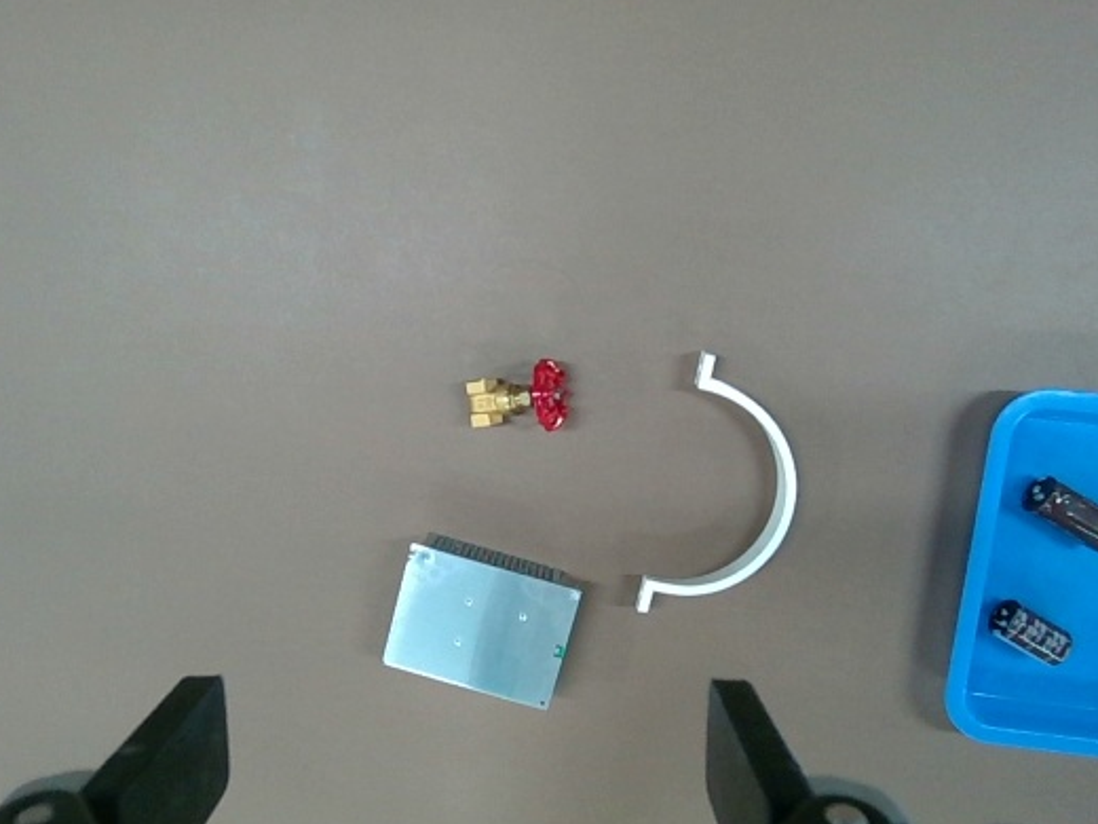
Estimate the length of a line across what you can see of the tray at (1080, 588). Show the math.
Real size ≈ 26.2 cm
Edges: (1062, 750), (1097, 393)
Size in the image = √((1097 − 1062)² + (750 − 393)²) = 359 px
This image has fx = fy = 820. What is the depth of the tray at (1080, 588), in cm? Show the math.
Distance from the camera = focal length × real size / size in the image = 820 × 26.2 / 359 = 59.8 cm
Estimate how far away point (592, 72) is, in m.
0.589
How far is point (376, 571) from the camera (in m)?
0.646
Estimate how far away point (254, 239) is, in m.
0.621
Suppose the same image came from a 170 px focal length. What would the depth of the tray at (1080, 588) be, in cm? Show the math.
Distance from the camera = focal length × real size / size in the image = 170 × 26.2 / 359 = 12.4 cm
